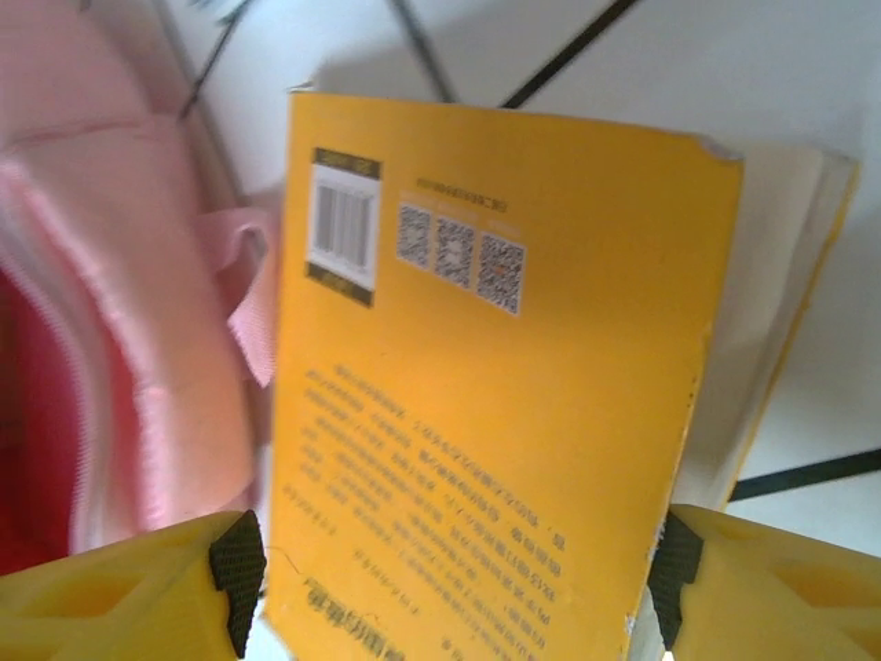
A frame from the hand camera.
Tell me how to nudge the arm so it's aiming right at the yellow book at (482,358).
right by 0.6cm / up by 1.9cm
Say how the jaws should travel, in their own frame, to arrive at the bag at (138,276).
left by 11.1cm / up by 0.5cm / forward by 11.5cm
